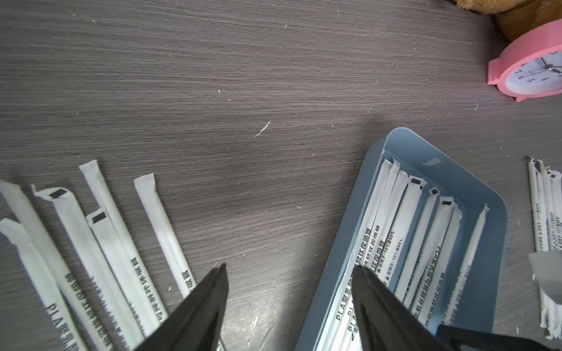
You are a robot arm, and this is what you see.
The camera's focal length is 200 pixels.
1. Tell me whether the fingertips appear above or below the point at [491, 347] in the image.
In the image, the fingertips are above the point at [491, 347].
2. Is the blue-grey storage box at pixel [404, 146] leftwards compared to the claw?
no
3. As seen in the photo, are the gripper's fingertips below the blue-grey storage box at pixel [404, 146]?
Yes.
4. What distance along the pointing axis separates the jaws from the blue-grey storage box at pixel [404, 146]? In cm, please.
Still 15 centimetres.
